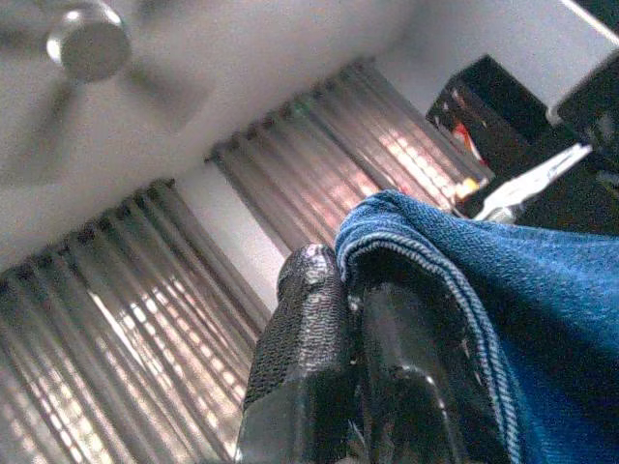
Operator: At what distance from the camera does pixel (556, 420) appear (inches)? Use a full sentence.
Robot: Seen from the camera, pixel (556, 420) lies at a depth of 2.7 inches.
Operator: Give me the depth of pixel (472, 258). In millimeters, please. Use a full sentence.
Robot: Seen from the camera, pixel (472, 258) lies at a depth of 75 millimeters.
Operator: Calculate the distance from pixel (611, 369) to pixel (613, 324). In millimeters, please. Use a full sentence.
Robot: The actual distance between pixel (611, 369) and pixel (613, 324) is close to 9 millimeters.
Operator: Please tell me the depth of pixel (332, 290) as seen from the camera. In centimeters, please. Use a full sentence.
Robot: Pixel (332, 290) lies at roughly 7.0 centimeters from the camera.
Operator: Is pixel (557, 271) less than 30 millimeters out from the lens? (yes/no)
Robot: No
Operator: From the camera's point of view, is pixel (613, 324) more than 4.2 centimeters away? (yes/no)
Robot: Yes
